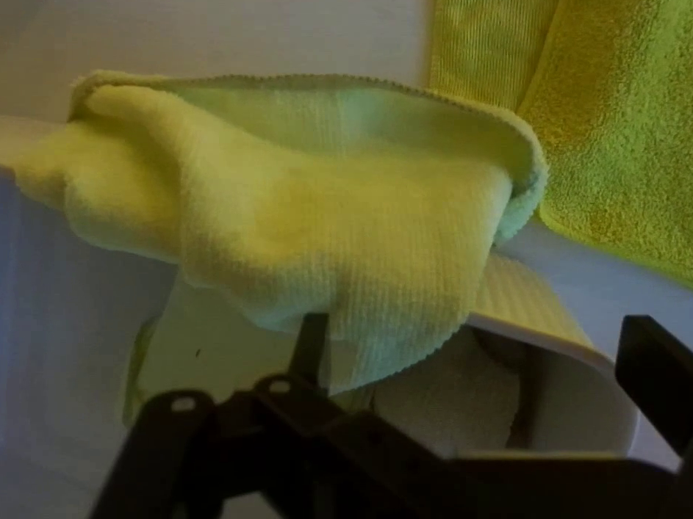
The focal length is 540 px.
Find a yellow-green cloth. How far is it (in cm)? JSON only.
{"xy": [328, 189], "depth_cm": 18.0}
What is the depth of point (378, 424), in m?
0.095
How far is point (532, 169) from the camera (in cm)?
19.5
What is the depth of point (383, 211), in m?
0.174
